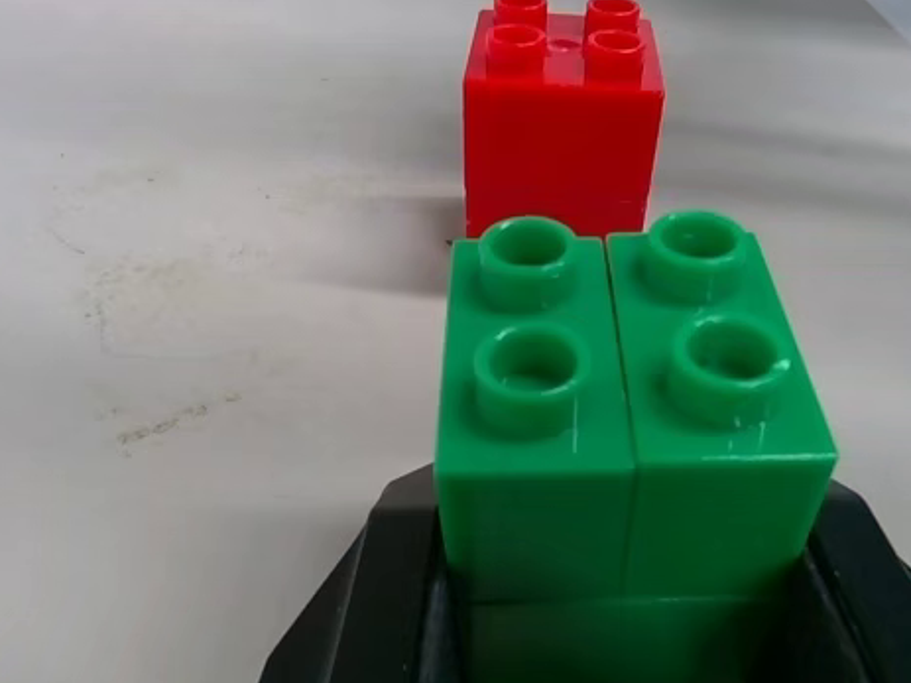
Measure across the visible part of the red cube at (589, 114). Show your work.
Actual size ≈ 3.1 cm
Edge pixels: (463, 114), (662, 114)
Apparent size = 662 − 463 = 199 px
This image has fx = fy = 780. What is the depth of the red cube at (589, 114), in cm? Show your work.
Depth = focal length × actual size ÷ apparent size = 780 × 3.1 ÷ 199 = 12.2 cm
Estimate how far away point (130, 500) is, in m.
0.106
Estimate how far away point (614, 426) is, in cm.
6.8
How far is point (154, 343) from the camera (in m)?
0.131
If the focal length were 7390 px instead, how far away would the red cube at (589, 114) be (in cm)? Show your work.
Depth = focal length × actual size ÷ apparent size = 7390 × 3.1 ÷ 199 = 115.1 cm
